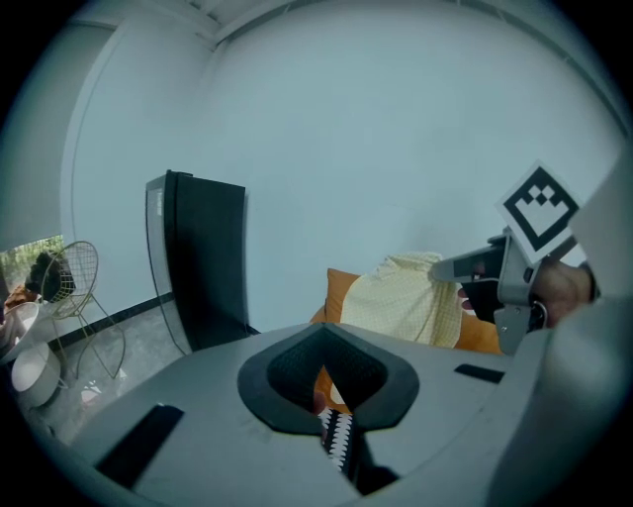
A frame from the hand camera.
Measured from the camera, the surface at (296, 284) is 71.6 cm away.
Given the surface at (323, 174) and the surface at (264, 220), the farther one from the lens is the surface at (264, 220).
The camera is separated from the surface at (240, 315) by 84.4 cm.
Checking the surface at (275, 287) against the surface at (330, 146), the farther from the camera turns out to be the surface at (275, 287).
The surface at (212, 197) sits 53.0 cm from the camera.
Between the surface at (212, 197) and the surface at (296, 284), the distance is 54.9 cm.
